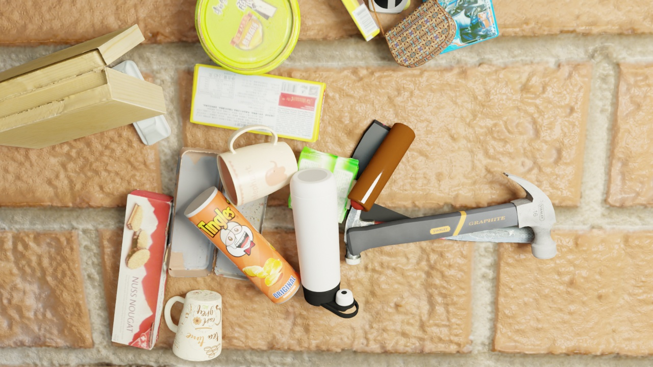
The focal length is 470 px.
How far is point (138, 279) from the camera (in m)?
0.775
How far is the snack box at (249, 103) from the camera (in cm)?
72.8
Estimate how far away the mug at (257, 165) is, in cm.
69.9
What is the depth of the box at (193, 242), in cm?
76.8
